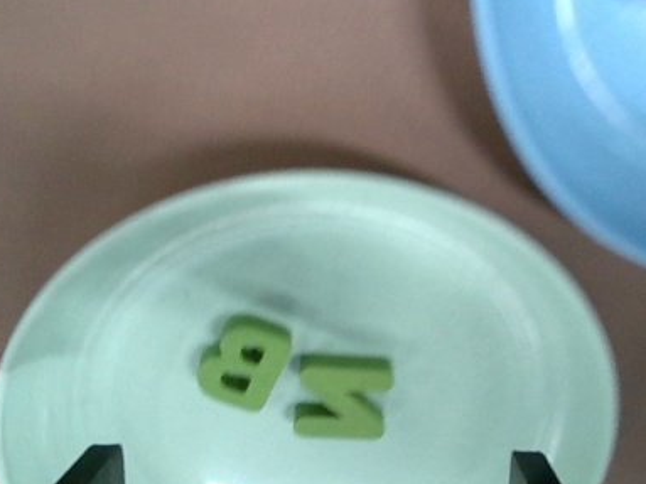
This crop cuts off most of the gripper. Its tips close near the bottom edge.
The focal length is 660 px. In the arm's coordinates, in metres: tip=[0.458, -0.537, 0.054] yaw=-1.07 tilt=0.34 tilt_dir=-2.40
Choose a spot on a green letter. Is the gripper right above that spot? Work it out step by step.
Green letter: at (341, 380)
Where the gripper would land: (314, 378)
Offset right in the picture: about 0.009 m
Offset up in the picture: about 0.000 m
Picture right, in the arm's axes = (cos(yaw), sin(yaw)) = (cos(-1.07), sin(-1.07)) = (0.480, -0.877)
Picture up, in the arm's axes = (-sin(yaw), cos(yaw)) = (0.877, 0.480)
Move = offset right * picture right + offset up * picture up = 0.009 * (0.480, -0.877) + 0.000 * (0.877, 0.480) = (0.004, -0.008) m
New position = tip + move = (0.458, -0.537) + (0.004, -0.008) = (0.462, -0.545) m
Length of the move = sqrt(0.004^2 + (-0.008)^2) = 0.009 m
Lined up (within 0.02 m)? 0.009 < 0.02, so yes
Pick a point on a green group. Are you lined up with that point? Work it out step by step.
Green group: at (240, 370)
Where the gripper would land: (314, 378)
Offset right in the picture: about -0.022 m
Offset up in the picture: about 0.005 m
Picture right, in the arm's axes = (cos(yaw), sin(yaw)) = (cos(-1.07), sin(-1.07)) = (0.480, -0.877)
Picture up, in the arm's axes = (-sin(yaw), cos(yaw)) = (0.877, 0.480)
Move = offset right * picture right + offset up * picture up = -0.022 * (0.480, -0.877) + 0.005 * (0.877, 0.480) = (-0.006, 0.022) m
New position = tip + move = (0.458, -0.537) + (-0.006, 0.022) = (0.452, -0.515) m
Length of the move = sqrt((-0.006)^2 + 0.022^2) = 0.023 m
Lined up (within 0.02 m)? 0.023 >= 0.02, so no
